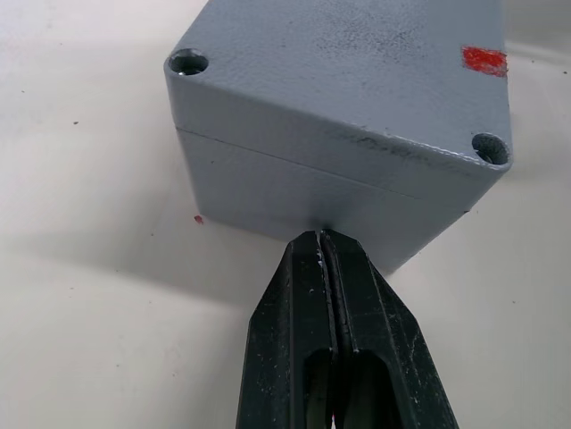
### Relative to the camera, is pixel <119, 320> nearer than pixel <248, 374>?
No

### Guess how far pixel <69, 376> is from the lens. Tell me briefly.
The photo places pixel <69, 376> at a depth of 9.0 cm.

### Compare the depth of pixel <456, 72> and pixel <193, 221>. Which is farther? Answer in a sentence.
Of pixel <456, 72> and pixel <193, 221>, the one farther from the camera is pixel <193, 221>.

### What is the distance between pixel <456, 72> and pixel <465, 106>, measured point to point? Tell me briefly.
The distance of pixel <456, 72> from pixel <465, 106> is about 1.0 cm.

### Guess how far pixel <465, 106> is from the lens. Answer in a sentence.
From the look of it, pixel <465, 106> is 7.1 cm from the camera.

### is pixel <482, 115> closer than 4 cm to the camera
No

